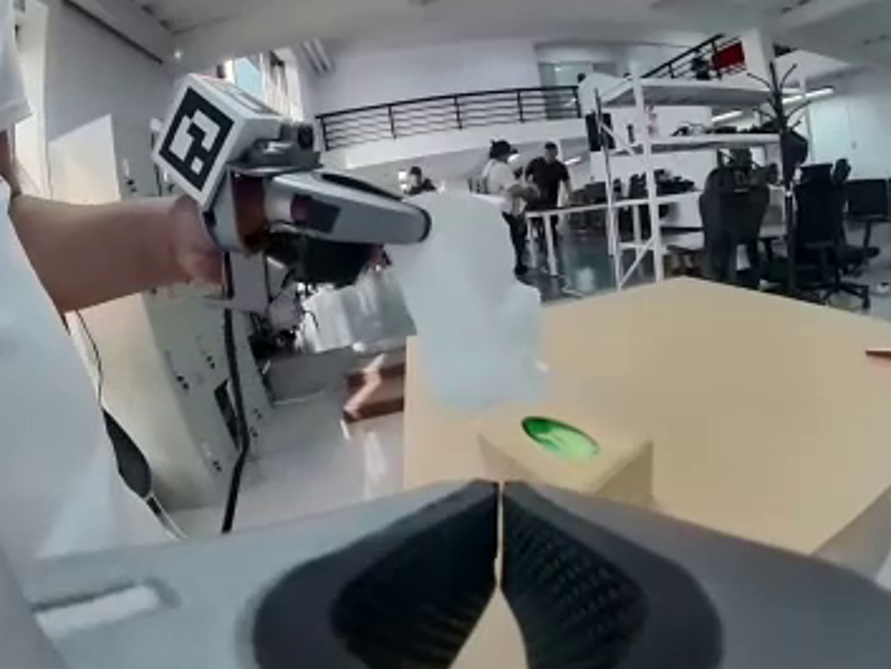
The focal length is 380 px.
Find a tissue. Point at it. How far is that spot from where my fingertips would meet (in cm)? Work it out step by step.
Where the fingertips would meet: pixel (478, 469), depth ≈ 10.7 cm
Tissue: pixel (478, 319), depth ≈ 25.0 cm
Ahead = object depth - fingertip depth = 25.0 - 10.7 = 14.3 cm
Right of the fingertips ≈ -0.9 cm
Down from the fingertips ≈ -3.4 cm
Distance = √(ahead² + right² + down²) = √(14.3² + (-0.9)² + (-3.4)²) = 14.7 cm
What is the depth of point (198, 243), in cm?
23.0
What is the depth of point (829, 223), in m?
2.110
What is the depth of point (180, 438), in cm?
134.4
